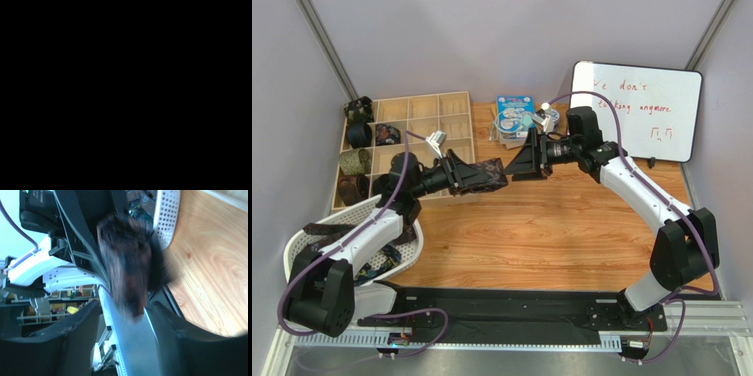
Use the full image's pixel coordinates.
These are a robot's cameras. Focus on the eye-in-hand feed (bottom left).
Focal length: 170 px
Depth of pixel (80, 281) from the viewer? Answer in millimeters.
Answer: 520
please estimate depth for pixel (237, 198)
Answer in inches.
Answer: 11.9
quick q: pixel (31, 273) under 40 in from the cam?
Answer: Yes.
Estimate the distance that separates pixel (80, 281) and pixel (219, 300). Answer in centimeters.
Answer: 38.1
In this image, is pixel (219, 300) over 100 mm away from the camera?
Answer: Yes.
